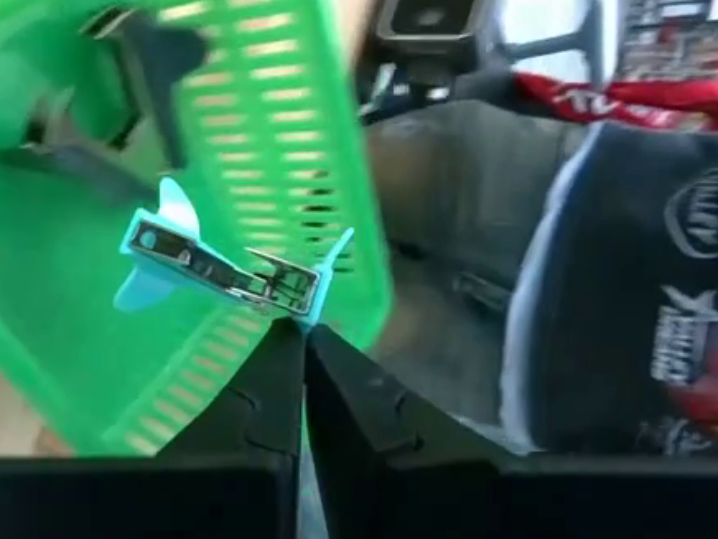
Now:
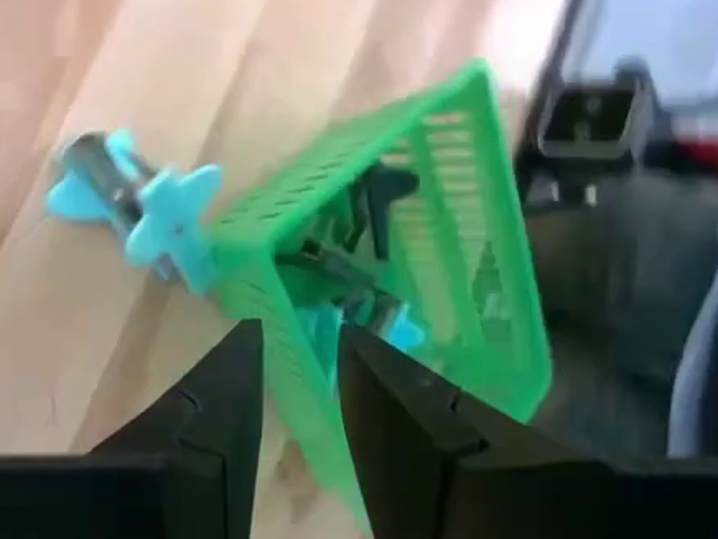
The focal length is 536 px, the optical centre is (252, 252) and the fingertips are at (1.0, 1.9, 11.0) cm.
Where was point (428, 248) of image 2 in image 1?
[242, 152]
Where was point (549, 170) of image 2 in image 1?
[393, 65]
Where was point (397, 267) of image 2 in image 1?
[200, 179]
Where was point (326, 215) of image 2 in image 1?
[60, 80]
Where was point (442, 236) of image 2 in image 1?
[254, 133]
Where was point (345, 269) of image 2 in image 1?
[100, 171]
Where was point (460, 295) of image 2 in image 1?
[283, 215]
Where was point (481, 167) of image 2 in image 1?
[301, 39]
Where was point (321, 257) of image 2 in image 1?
[53, 149]
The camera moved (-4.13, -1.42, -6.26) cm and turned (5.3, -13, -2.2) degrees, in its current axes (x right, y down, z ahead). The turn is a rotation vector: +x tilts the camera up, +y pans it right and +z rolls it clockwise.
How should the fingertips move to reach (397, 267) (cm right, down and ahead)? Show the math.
Match in image 1: (200, 179)
Lens distortion: small
Corrected for the turn = (200, 179) rotated by (-5.3, 13, 2.2) degrees = (324, 229)
Disparity in x = 324 - 397 = -73 px
Pixels from centre = 324 - 252 = 72 px
Depth = (focal length × move right - pixels from centre × move ahead) / disparity = (536 × (-4.13) - 72 × (-6.26)) / (-73) = (-2213.68 - (-450.72)) / (-73) = -1762.96 / (-73) = 24.2 cm
Right of the camera = (x - centre x) × depth / focal length = (397 - 252) × 24.2 / 536 = 6.5 cm
Down from the camera = (y - centre y) × depth / focal length = (267 - 252) × 24.2 / 536 = 0.7 cm
Offset = (right, down, depth) - fingertips = (6.5, 0.7, 24.2) - (1.0, 1.9, 11.0) = (5.5, -1.2, 13.2) cm
Between the fingers? no
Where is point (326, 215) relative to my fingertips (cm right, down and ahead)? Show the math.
Match in image 1: (60, 80)
Lens distortion: small
Corrected for the turn = (60, 80) rotated by (-5.3, 13, 2.2) degrees = (197, 136)
Disparity in x = 197 - 326 = -129 px
Pixels from centre = 197 - 252 = -55 px
Depth = (focal length × move right - pixels from centre × move ahead) / disparity = (536 × (-4.13) - (-55) × (-6.26)) / (-129) = (-2213.68 - 344.3) / (-129) = -2557.98 / (-129) = 19.8 cm
Right of the camera = (x - centre x) × depth / focal length = (326 - 252) × 19.8 / 536 = 2.7 cm
Down from the camera = (y - centre y) × depth / focal length = (215 - 252) × 19.8 / 536 = -1.4 cm
Offset = (right, down, depth) - fingertips = (2.7, -1.4, 19.8) - (1.0, 1.9, 11.0) = (1.7, -3.3, 8.8) cm
Between the fingers? no
